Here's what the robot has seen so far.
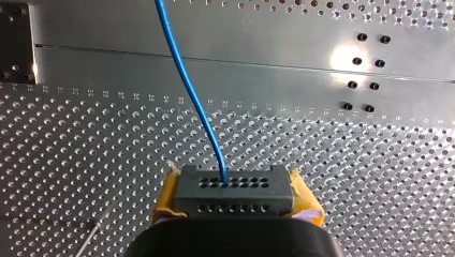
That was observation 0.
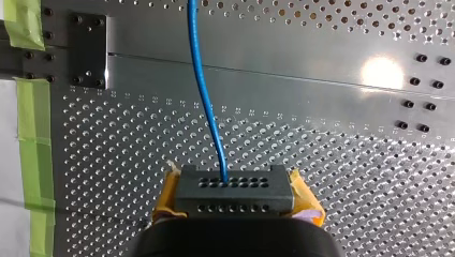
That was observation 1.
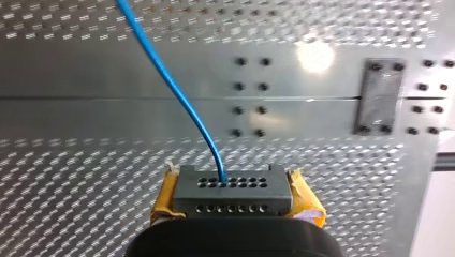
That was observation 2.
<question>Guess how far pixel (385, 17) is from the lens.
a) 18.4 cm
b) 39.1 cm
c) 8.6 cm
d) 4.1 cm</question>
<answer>b) 39.1 cm</answer>
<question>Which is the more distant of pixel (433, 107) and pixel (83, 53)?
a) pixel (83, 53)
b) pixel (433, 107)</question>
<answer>b) pixel (433, 107)</answer>
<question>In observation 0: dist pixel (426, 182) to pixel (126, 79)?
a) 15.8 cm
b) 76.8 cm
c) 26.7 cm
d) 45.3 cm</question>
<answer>d) 45.3 cm</answer>
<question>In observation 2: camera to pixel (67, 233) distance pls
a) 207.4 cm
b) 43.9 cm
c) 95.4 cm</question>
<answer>b) 43.9 cm</answer>
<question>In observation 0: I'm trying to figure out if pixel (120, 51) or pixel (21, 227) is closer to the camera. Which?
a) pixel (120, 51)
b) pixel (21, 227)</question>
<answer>a) pixel (120, 51)</answer>
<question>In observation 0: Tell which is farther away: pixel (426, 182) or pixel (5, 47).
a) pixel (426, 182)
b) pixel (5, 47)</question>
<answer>a) pixel (426, 182)</answer>
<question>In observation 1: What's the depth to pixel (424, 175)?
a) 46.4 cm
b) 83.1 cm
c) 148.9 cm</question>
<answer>a) 46.4 cm</answer>
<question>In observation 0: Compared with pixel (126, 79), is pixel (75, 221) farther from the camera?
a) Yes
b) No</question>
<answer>a) Yes</answer>
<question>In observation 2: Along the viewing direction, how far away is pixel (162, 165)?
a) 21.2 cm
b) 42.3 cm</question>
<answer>b) 42.3 cm</answer>
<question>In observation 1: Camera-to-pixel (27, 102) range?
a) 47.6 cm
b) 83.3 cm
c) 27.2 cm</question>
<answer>a) 47.6 cm</answer>
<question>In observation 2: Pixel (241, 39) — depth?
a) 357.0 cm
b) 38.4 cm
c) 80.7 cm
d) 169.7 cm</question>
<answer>b) 38.4 cm</answer>
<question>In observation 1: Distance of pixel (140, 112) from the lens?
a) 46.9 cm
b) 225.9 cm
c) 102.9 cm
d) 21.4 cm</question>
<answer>a) 46.9 cm</answer>
